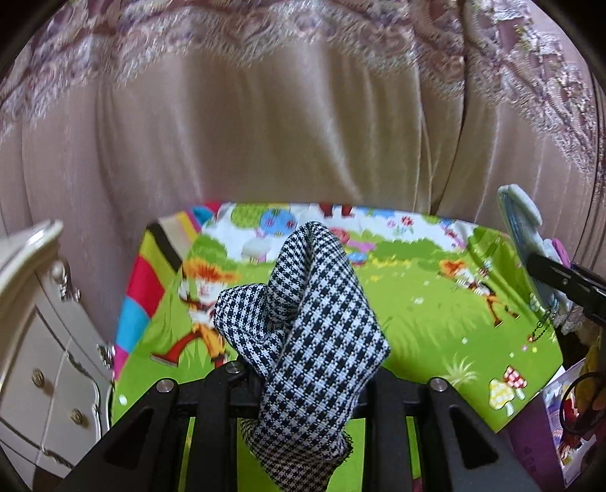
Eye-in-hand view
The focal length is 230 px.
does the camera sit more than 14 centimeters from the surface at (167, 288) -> Yes.
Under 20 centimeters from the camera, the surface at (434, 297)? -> No.
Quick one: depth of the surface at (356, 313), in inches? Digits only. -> 2.8
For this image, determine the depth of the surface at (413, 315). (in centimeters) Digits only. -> 37.9
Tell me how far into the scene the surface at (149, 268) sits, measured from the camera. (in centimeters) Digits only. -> 29.9
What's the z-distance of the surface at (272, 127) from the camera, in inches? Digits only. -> 18.6
